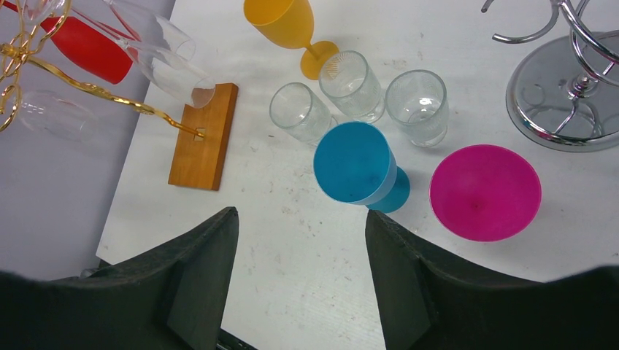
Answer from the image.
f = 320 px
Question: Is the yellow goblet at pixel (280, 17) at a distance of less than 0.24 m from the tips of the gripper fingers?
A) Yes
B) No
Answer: B) No

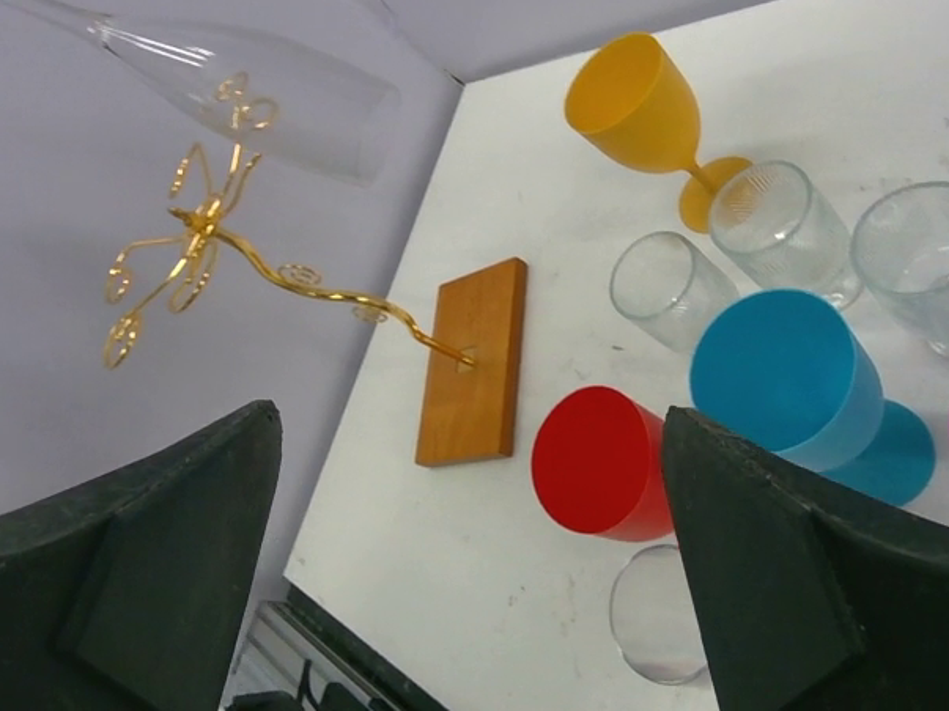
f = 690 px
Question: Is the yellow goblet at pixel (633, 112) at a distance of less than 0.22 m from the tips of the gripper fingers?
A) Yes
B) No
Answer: B) No

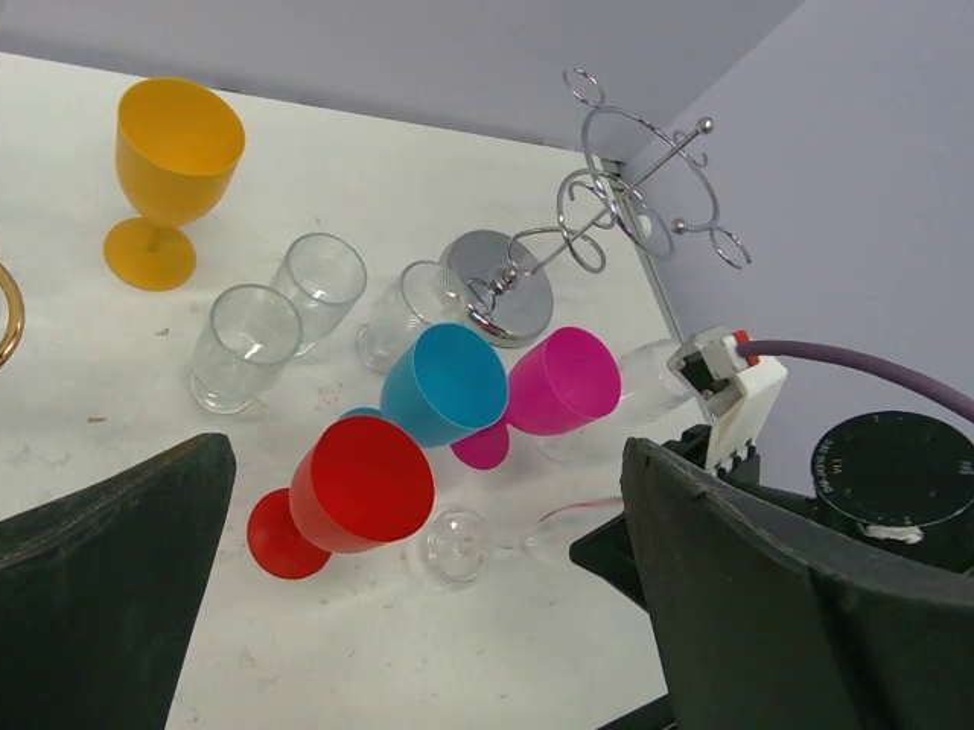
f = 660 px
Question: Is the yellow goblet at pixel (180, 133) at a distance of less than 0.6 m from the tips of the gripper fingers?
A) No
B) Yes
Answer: B) Yes

